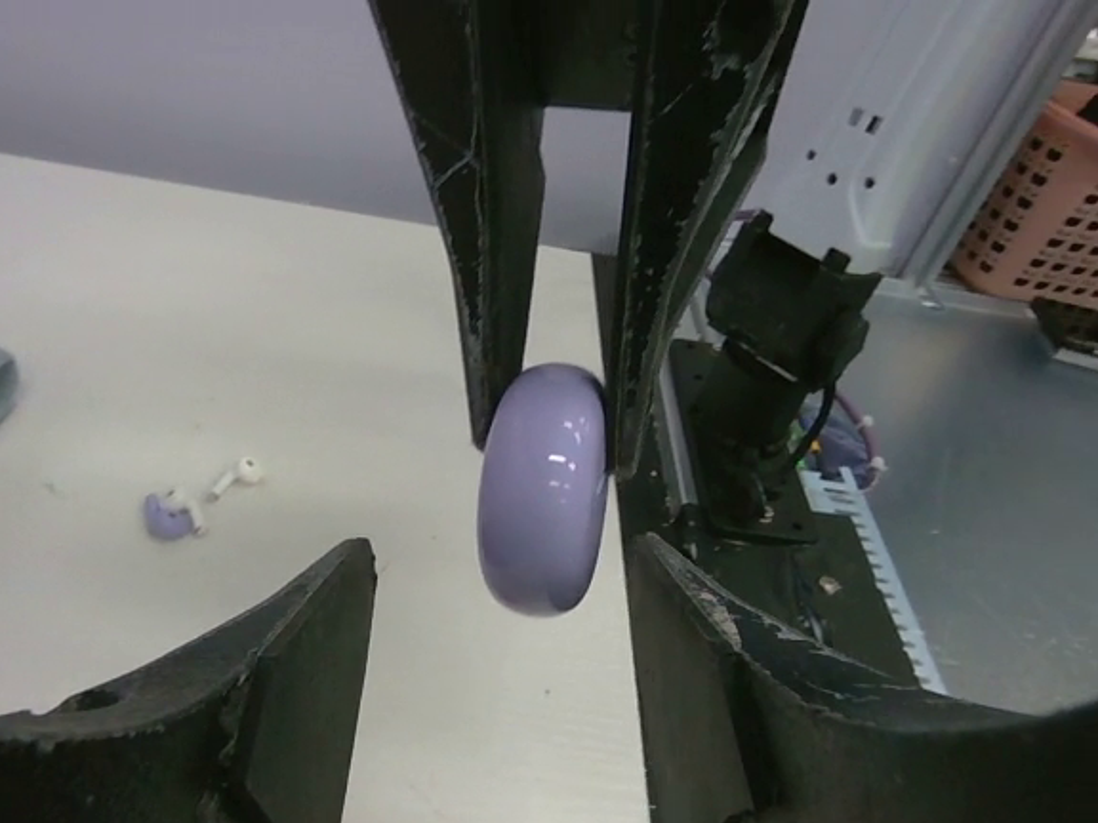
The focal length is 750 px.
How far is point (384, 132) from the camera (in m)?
0.68
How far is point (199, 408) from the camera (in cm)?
44.7
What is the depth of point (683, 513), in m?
0.45
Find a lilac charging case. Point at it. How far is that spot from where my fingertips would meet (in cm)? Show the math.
Where the fingertips would meet: pixel (499, 552), depth: about 14.9 cm
Lilac charging case: pixel (544, 486), depth: about 12.7 cm
Ahead = object depth - fingertip depth = 12.7 - 14.9 = -2.2 cm
Right of the fingertips: about 0.8 cm
Down from the fingertips: about -1.4 cm
Total distance = sqrt(ahead^2 + right^2 + down^2) = sqrt((-2.2)^2 + 0.8^2 + (-1.4)^2) = 2.7 cm
